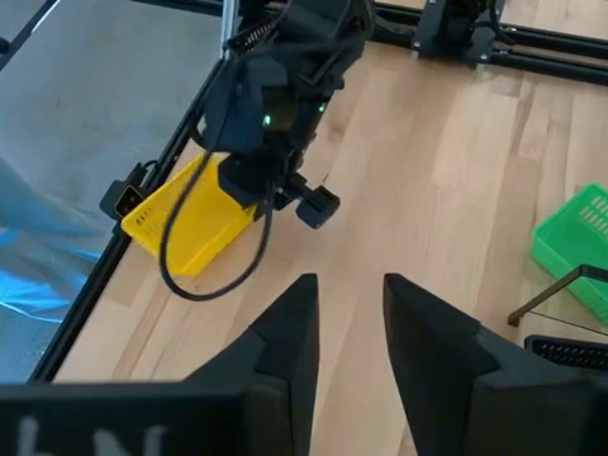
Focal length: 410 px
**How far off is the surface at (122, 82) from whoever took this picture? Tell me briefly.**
190 centimeters from the camera.

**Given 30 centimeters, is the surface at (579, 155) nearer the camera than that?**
No.

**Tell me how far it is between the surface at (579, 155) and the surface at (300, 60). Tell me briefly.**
Estimated: 45 centimeters.

